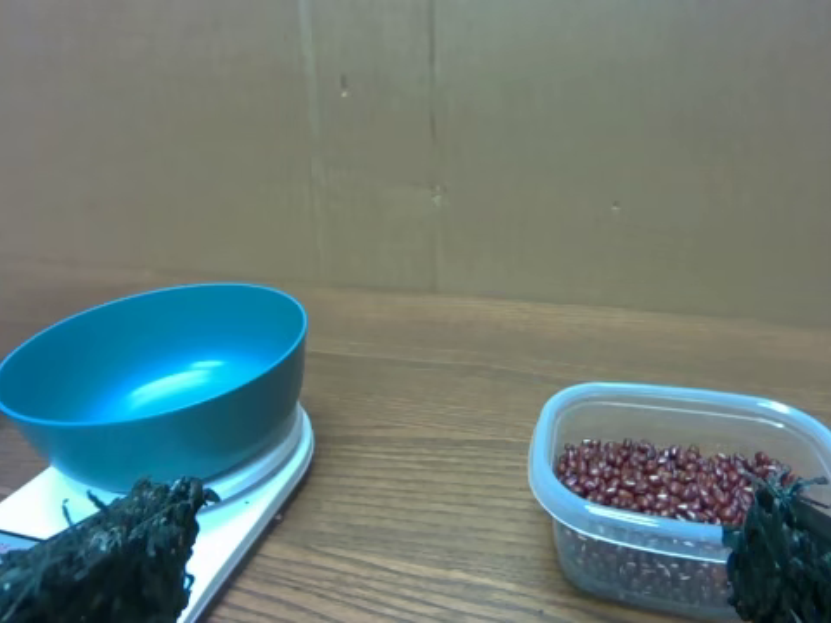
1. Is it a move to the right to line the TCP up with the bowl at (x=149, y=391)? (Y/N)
N
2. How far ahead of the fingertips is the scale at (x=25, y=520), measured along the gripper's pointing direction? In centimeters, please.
Roughly 16 cm
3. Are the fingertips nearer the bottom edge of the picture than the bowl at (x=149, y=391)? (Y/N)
Y
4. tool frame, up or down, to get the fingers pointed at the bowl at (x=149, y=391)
Down
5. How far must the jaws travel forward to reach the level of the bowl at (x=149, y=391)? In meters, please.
Roughly 0.26 m
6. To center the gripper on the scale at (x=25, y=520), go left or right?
Left
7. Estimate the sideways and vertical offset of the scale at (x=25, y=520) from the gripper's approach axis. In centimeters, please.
Left: 25 cm, down: 17 cm
